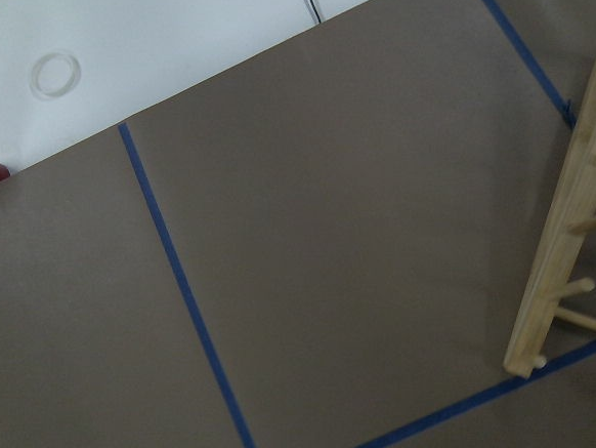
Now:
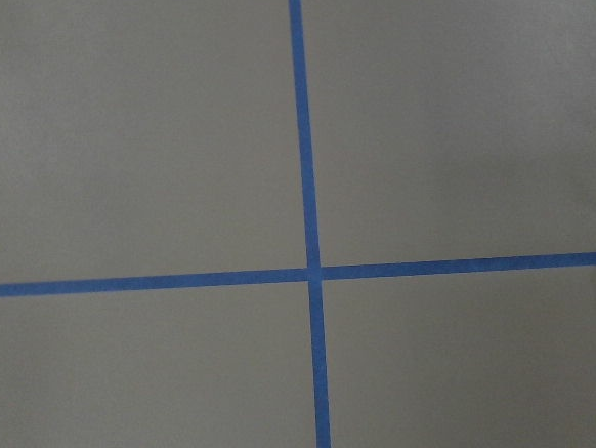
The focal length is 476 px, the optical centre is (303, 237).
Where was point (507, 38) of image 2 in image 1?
[347, 235]
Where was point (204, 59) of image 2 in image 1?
[122, 345]
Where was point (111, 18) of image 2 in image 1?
[44, 338]
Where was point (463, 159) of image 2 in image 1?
[347, 351]
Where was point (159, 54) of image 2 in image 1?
[88, 354]
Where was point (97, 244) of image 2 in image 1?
out of view
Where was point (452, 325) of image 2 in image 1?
out of view
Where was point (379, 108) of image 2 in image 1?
[267, 333]
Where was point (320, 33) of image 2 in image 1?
[202, 288]
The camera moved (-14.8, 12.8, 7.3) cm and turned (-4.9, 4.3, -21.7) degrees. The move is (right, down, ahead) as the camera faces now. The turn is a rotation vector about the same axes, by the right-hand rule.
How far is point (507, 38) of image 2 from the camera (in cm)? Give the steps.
In image 1: (347, 235)
Lens distortion: small
Corrected for the turn = (347, 235) rotated by (4.9, -4.3, 21.7) degrees = (317, 205)
Shift in x = 317 - 507 = -190 px
Pixels from centre = 317 - 303 = 14 px
Depth = (focal length * move right - pixels from centre * move ahead) / shift = (476 * (-14.8) - 14 * 7.3) / (-190) = (-7044.8 - 102.2) / (-190) = -7147 / (-190) = 37.6 cm
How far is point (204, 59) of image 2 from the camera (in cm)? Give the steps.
In image 1: (122, 345)
Lens distortion: small
Corrected for the turn = (122, 345) rotated by (4.9, -4.3, 21.7) degrees = (62, 224)
Shift in y = 224 - 59 = 165 px
Pixels from centre = 224 - 237 = -13 px
Depth = (focal length * move down - pixels from centre * move ahead) / shift = (476 * 12.8 - (-13) * 7.3) / 165 = (6092.8 - (-94.9)) / 165 = 6187.7 / 165 = 37.5 cm
